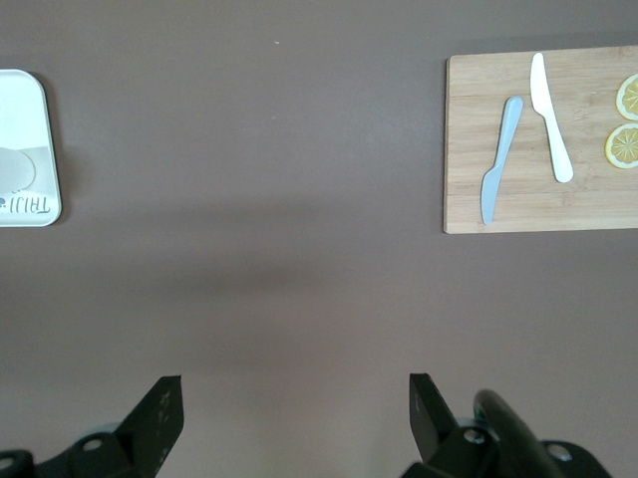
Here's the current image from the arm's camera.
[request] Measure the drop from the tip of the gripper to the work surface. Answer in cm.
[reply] 41.1 cm
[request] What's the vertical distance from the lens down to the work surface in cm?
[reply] 55.9 cm
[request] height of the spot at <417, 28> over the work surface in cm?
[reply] 0.0 cm
